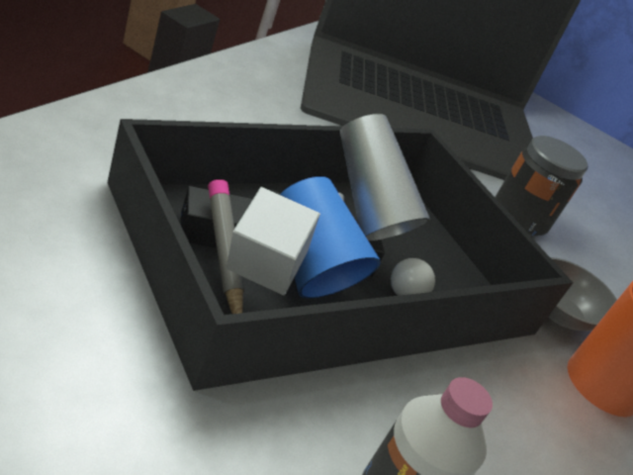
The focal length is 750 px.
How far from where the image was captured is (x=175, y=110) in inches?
34.75

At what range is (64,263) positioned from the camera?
2.079ft

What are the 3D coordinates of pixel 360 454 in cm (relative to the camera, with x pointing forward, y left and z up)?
(58.5, -3.4, -16.9)

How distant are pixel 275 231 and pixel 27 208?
0.791 ft

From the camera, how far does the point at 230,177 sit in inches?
31.26

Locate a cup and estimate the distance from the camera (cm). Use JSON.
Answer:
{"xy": [380, 179], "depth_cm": 70.0}

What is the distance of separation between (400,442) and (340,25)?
2.631 feet

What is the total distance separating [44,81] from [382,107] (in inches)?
49.49

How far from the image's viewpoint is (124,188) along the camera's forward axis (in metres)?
0.693

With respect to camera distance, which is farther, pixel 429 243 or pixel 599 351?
pixel 429 243

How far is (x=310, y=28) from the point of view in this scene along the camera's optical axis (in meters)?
1.212

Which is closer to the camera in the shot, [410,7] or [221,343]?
[221,343]

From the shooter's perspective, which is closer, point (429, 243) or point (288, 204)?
point (288, 204)

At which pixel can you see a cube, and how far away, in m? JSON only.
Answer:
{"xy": [271, 240], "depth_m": 0.587}

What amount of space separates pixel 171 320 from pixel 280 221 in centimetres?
12.0

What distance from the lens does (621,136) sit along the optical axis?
1275mm

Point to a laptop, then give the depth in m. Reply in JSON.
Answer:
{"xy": [437, 69], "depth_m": 1.186}

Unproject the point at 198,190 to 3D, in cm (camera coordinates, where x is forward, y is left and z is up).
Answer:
(71.3, 11.3, 4.5)

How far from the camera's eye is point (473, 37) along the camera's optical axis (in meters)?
1.159

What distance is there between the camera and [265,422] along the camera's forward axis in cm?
57.8
